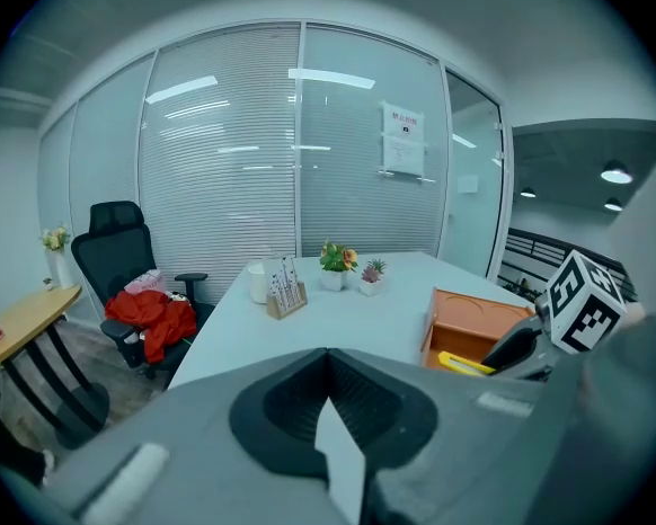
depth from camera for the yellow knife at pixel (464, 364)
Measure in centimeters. approx. 18.6cm
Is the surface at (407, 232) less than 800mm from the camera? no
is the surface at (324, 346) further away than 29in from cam no
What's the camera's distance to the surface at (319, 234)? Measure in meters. approx. 1.021m
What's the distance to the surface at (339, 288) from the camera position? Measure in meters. approx. 0.504m
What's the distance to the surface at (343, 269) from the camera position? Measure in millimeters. approx. 474mm
